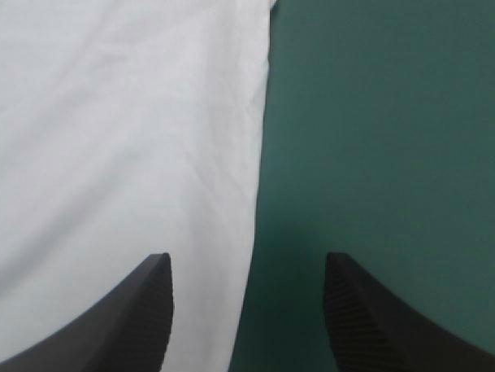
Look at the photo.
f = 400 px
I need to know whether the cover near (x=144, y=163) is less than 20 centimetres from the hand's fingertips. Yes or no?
yes
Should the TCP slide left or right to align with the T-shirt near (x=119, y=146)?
left
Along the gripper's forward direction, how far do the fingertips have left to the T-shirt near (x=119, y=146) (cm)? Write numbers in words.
eight centimetres
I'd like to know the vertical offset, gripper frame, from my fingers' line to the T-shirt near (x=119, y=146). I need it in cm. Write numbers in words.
two centimetres up
